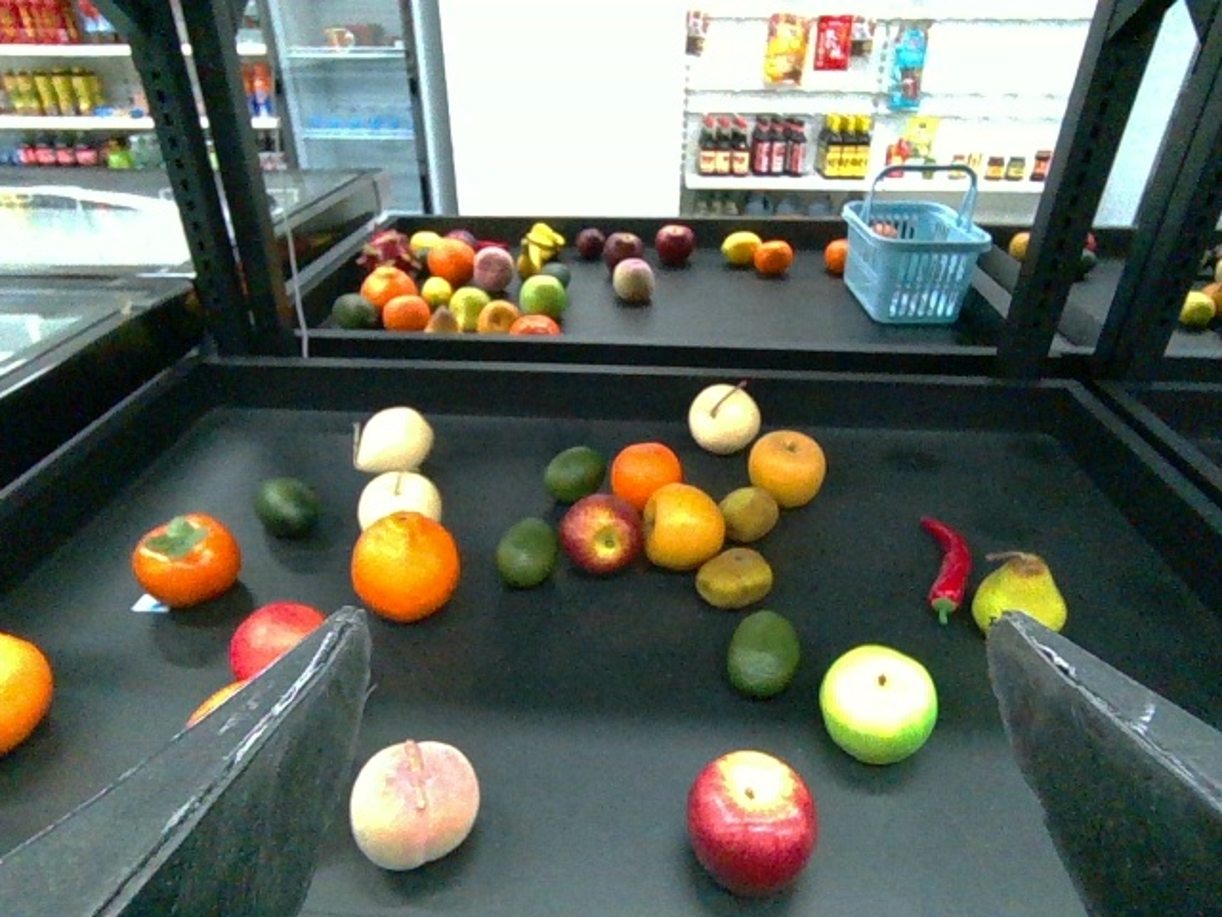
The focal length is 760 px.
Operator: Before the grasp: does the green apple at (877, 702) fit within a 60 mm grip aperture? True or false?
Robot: false
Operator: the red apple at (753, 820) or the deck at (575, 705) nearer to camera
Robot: Pretty sure it's the red apple.
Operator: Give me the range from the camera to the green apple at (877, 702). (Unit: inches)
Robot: The depth is 21.9 in.
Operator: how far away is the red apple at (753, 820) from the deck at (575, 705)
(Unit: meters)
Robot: Looks like 0.194 m.
